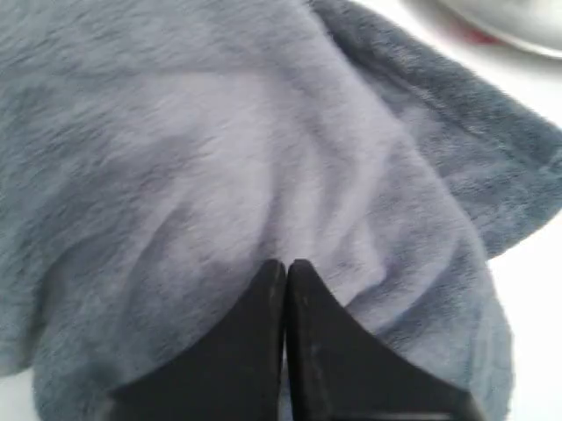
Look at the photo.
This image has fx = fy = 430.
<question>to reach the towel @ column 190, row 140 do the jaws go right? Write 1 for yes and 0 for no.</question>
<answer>0</answer>
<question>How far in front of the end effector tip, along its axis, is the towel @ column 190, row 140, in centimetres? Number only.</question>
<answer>2.9</answer>
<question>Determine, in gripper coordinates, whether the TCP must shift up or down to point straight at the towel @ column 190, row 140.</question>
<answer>up</answer>
